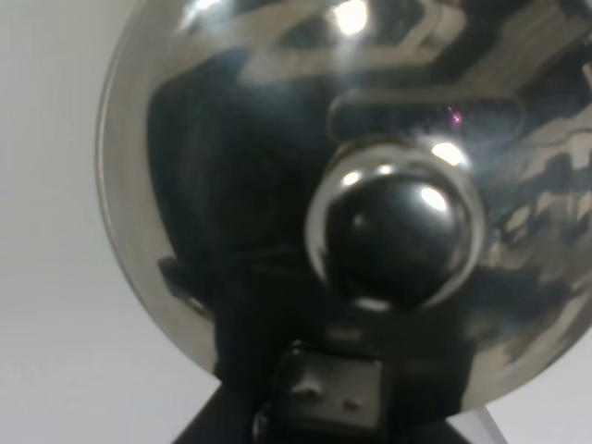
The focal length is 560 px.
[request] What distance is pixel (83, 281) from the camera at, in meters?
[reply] around 0.289 m
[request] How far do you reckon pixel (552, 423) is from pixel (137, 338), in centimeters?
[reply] around 24.0 cm
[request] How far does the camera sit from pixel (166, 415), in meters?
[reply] around 0.291 m
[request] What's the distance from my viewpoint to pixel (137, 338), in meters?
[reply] around 0.296 m
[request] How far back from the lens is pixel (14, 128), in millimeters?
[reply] around 276 mm
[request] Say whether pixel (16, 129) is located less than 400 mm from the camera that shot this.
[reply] yes
